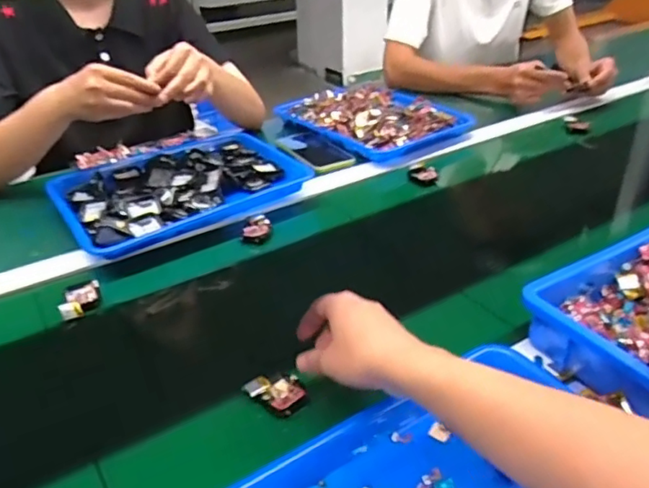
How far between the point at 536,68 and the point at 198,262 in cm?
71.4

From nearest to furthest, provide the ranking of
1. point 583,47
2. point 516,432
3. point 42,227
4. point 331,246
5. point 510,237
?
point 516,432 < point 42,227 < point 583,47 < point 510,237 < point 331,246

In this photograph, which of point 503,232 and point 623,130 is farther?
point 503,232

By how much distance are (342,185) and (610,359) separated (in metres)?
0.492

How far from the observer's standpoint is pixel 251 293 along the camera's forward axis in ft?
6.034

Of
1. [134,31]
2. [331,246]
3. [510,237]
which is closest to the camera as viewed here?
[134,31]

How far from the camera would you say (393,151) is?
3.067ft

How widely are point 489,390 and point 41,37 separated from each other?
89.3 cm

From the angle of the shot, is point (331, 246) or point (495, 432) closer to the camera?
point (495, 432)

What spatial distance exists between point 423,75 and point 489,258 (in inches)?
24.71

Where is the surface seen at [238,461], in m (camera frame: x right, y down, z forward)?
(-0.087, 0.221, 0.581)

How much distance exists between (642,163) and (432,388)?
120.1 centimetres

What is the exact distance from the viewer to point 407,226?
1.764m

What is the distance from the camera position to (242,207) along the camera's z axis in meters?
0.799

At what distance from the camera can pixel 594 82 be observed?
3.522 feet

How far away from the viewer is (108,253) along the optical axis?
2.285ft

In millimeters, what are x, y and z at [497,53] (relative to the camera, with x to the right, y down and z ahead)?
(403, -445, 1334)

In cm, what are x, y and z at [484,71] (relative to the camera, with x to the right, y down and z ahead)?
(31.0, -33.3, 110.5)

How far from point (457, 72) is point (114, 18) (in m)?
0.649

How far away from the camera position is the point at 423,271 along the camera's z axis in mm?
1789

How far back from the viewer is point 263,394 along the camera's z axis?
0.518 m

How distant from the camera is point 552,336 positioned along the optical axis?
0.532 meters

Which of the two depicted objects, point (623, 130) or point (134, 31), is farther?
point (623, 130)
